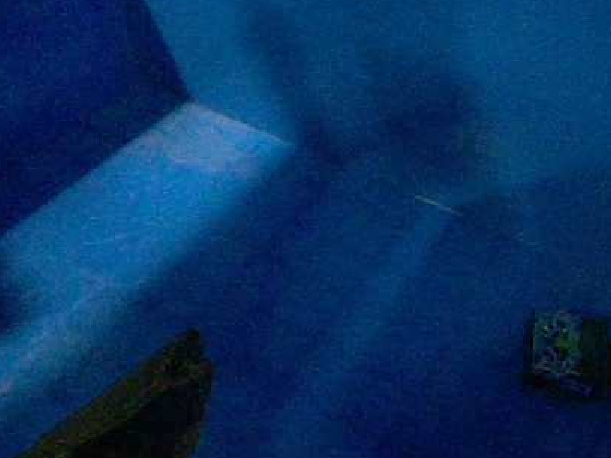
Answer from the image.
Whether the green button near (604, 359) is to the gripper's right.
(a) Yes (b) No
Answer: a
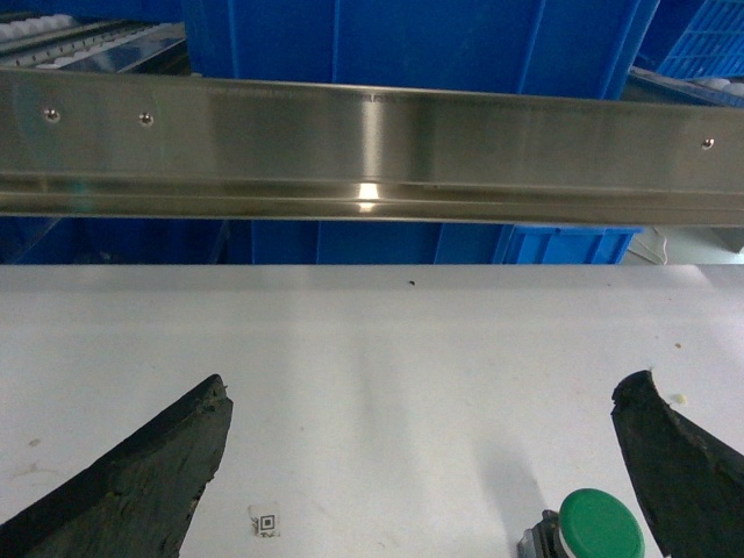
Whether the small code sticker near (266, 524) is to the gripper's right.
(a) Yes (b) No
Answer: b
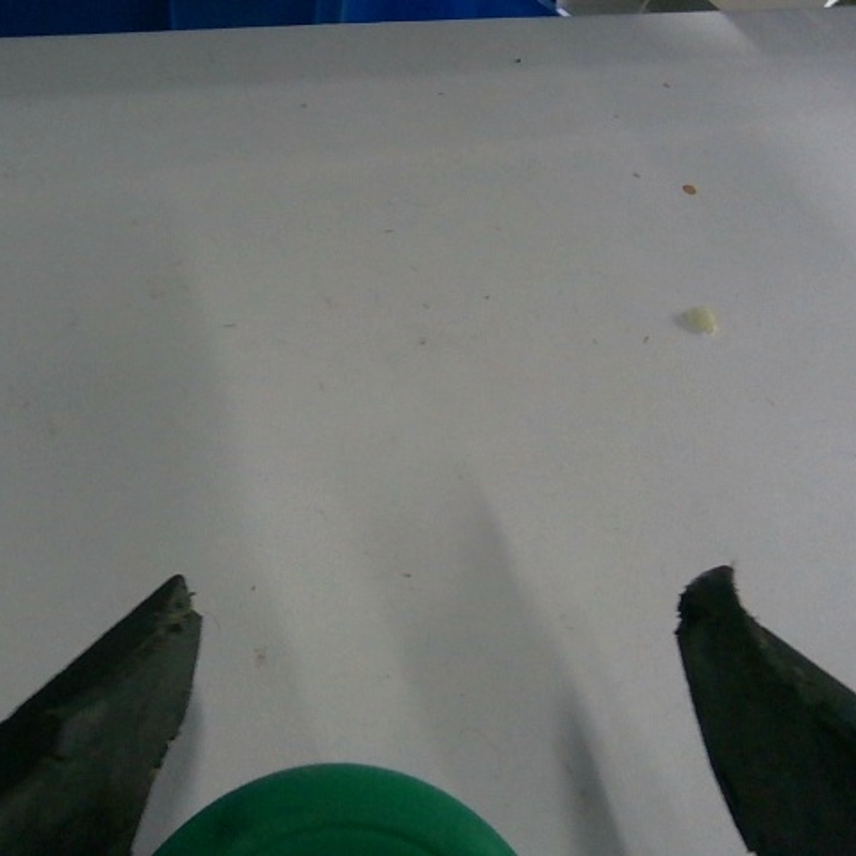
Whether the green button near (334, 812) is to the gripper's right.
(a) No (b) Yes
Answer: a
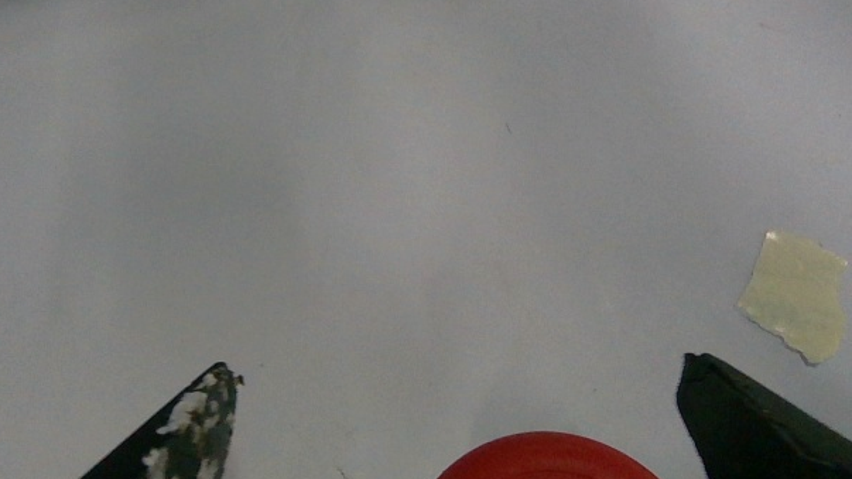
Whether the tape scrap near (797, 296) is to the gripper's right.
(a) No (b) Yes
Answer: b
